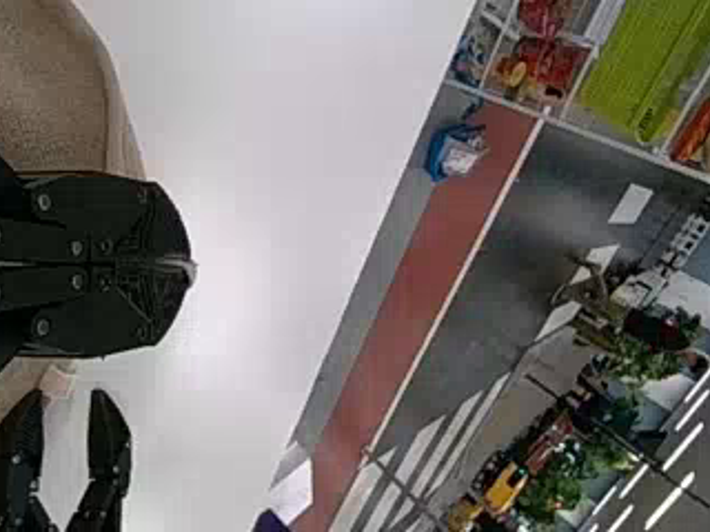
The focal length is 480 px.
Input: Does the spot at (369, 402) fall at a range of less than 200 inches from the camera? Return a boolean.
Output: True
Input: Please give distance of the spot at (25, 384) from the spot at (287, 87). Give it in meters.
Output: 0.338
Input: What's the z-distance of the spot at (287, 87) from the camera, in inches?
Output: 17.3
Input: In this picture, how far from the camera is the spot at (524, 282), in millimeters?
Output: 4663
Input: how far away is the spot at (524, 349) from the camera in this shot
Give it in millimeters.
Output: 6327
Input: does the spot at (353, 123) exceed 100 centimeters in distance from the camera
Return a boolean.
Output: False
